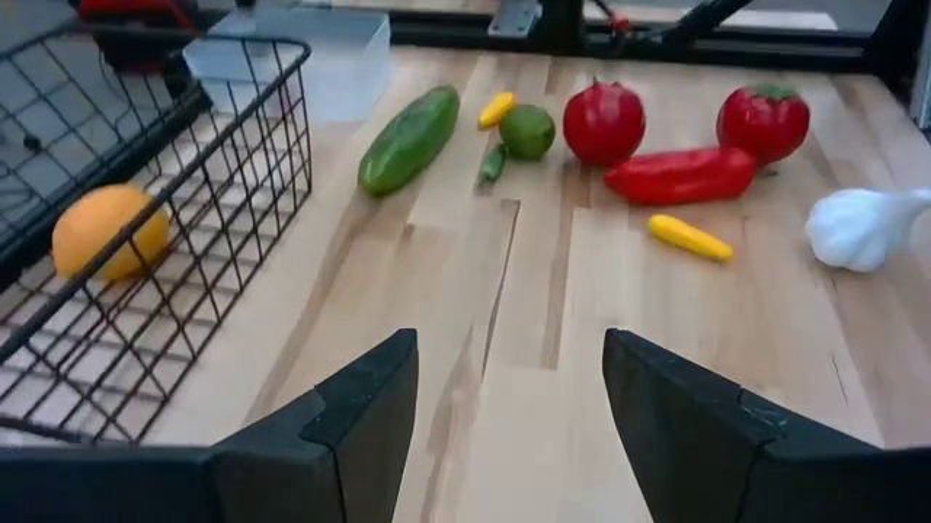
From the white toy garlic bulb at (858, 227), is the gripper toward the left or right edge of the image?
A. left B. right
A
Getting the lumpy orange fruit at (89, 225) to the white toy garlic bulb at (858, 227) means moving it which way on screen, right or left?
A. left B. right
B
